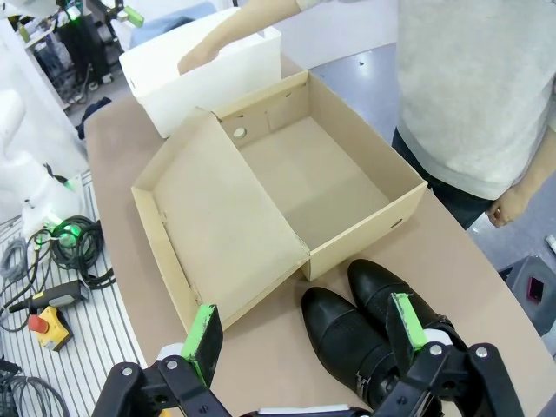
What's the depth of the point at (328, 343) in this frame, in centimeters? 40.7 centimeters
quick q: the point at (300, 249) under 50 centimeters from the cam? yep
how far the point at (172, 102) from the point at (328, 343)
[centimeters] 55.7 centimeters
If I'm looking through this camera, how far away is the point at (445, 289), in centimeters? 46.4 centimeters
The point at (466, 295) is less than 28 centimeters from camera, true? nope
